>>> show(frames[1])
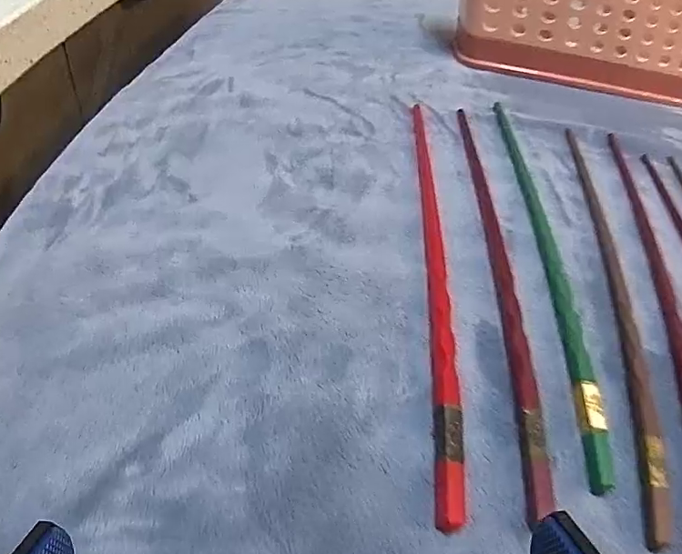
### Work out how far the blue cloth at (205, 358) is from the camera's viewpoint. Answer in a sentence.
It's 0.185 m away.

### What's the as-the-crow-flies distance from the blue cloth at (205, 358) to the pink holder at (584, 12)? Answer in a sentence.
It comes to 0.325 m.

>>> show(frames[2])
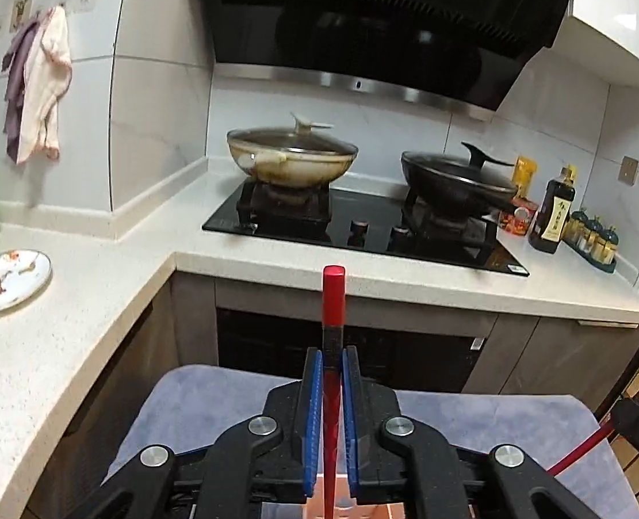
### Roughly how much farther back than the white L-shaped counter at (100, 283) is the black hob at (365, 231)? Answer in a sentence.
The black hob at (365, 231) is 0.274 m farther back.

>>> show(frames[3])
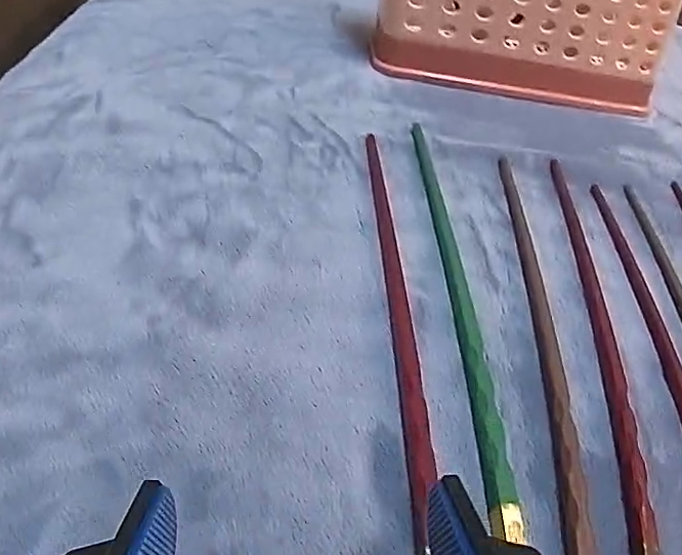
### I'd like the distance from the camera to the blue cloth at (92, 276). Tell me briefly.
Approximately 0.212 m.

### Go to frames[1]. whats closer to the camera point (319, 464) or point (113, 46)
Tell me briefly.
Should be point (319, 464).

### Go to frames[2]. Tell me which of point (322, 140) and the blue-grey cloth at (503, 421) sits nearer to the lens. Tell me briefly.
Should be the blue-grey cloth at (503, 421).

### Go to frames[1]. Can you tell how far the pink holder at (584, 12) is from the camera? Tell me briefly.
0.321 m or so.

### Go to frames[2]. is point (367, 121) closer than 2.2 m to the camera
Yes

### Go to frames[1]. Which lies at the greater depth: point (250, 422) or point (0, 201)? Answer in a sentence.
Point (0, 201) is further away.

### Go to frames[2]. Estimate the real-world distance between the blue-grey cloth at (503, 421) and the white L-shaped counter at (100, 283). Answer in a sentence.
I get 0.646 m.

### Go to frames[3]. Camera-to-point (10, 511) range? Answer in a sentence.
The camera is 0.146 m from point (10, 511).

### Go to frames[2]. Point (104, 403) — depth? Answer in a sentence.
The camera is 0.395 m from point (104, 403).

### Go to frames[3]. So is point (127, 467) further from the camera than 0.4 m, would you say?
No

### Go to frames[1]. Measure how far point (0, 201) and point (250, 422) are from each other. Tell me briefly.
Around 0.266 m.

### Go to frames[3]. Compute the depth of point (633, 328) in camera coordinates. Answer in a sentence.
The camera is 0.226 m from point (633, 328).

